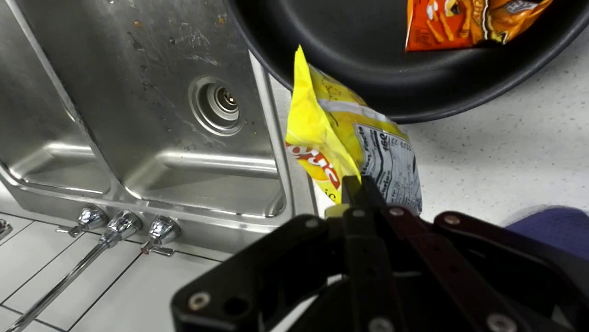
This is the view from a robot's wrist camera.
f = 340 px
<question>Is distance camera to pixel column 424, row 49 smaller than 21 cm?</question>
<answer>nope</answer>
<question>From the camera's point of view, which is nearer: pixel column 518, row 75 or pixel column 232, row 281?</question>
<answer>pixel column 232, row 281</answer>
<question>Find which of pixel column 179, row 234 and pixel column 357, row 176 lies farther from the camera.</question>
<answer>pixel column 179, row 234</answer>
